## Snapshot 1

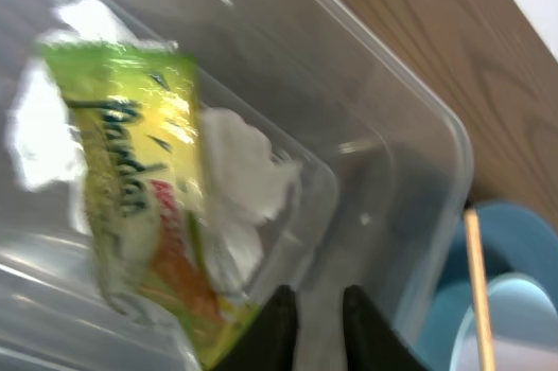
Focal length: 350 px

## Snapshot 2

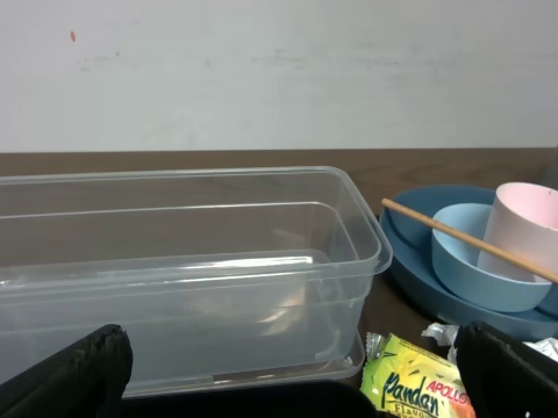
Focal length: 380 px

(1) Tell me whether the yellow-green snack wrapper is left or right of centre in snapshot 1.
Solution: left
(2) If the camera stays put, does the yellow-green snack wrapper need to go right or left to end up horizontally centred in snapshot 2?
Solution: left
